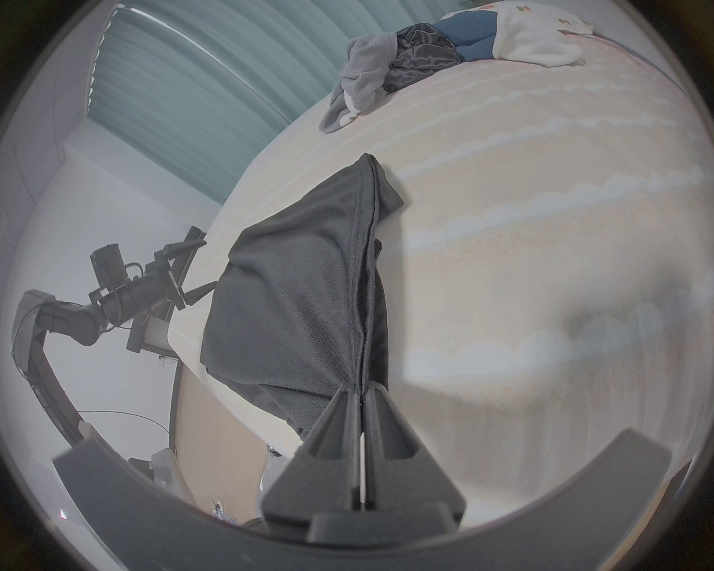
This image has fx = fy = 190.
Which of these two is further from the camera: the spot at pixel column 497, row 410, the spot at pixel column 249, row 276? The spot at pixel column 249, row 276.
From this vantage point, how far off is the spot at pixel column 306, row 391? ~109 mm.
How far away from the viewer does the spot at pixel column 383, row 265 sit? ~126 mm.
